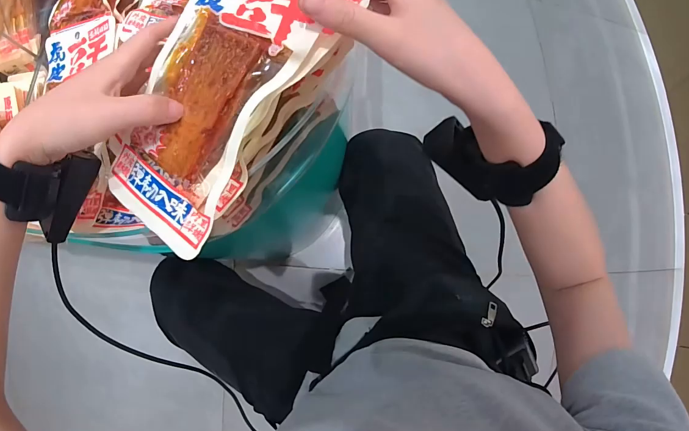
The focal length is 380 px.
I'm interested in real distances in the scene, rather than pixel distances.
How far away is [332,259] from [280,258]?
4.68 inches

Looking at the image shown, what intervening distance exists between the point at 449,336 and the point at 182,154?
332 millimetres

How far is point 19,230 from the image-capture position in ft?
0.574

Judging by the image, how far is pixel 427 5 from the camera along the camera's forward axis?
16.8 cm

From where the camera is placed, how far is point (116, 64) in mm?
176

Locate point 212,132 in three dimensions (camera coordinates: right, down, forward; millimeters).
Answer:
(-74, -47, 200)

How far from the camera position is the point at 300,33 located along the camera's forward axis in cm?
18.0

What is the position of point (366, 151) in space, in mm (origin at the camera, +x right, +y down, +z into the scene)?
(35, -99, 581)

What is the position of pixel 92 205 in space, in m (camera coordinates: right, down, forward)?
(-0.203, -0.007, 0.255)

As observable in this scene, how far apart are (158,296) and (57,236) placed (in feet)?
1.231

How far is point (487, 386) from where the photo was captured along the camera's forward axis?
0.220 metres

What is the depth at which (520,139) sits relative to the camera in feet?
0.638

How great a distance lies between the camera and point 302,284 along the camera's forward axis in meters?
0.812

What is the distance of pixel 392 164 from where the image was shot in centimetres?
55.1

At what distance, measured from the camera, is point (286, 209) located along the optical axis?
25.66 inches
